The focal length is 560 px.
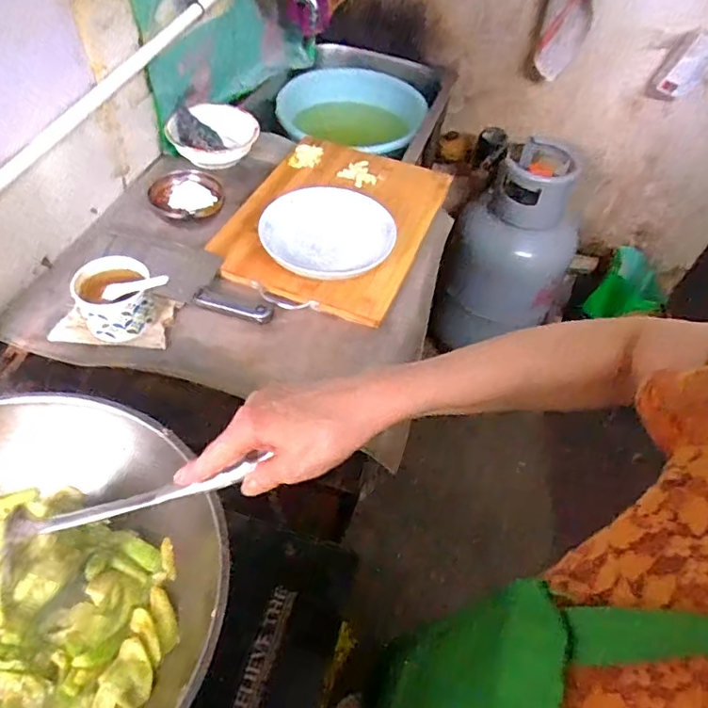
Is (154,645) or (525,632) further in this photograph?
(154,645)

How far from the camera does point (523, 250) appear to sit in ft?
4.593

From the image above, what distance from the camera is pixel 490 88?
1.353 metres

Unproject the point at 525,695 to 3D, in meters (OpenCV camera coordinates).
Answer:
(0.072, 0.142, 0.234)

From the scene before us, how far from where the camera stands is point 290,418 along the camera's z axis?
0.360 meters

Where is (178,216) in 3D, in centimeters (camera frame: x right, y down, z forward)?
(-25.7, -20.2, 82.2)

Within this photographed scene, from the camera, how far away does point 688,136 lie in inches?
53.81

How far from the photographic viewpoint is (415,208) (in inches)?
35.72

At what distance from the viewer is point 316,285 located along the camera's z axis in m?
0.774

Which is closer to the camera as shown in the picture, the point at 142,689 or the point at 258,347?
the point at 142,689

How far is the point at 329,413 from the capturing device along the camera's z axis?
1.184ft

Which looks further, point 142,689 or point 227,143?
point 227,143

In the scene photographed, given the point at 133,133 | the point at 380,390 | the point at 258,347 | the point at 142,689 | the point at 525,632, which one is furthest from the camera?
the point at 133,133

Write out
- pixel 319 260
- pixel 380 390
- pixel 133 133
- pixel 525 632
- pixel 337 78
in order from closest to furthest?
pixel 525 632
pixel 380 390
pixel 319 260
pixel 133 133
pixel 337 78

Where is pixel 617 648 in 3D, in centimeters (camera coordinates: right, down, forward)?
(9.8, 10.9, 20.9)

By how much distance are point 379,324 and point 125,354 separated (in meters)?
0.326

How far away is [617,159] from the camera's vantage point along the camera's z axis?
1443mm

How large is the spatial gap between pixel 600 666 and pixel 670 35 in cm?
137.6

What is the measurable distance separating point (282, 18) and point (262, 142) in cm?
31.8

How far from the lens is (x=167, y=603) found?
1.561 ft

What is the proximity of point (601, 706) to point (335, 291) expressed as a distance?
624 millimetres

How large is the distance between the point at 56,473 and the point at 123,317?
0.211m

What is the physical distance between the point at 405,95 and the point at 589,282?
0.804 meters
